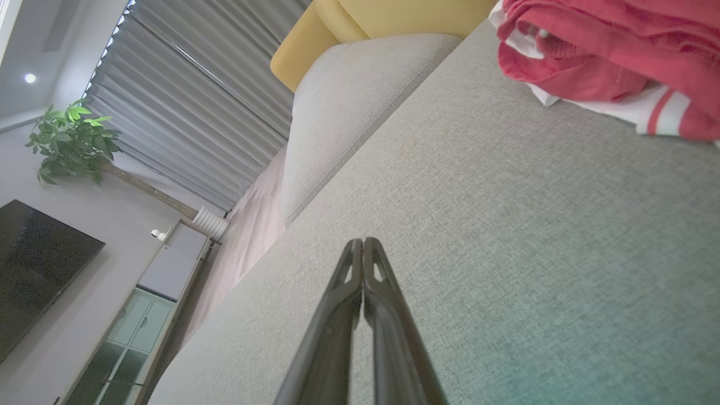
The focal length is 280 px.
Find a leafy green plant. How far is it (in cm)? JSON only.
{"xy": [71, 138], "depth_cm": 233.5}
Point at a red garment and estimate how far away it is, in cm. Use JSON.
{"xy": [621, 43], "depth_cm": 11.5}
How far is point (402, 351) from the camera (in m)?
0.060
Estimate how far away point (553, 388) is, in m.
0.108
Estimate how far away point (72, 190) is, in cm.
246.0
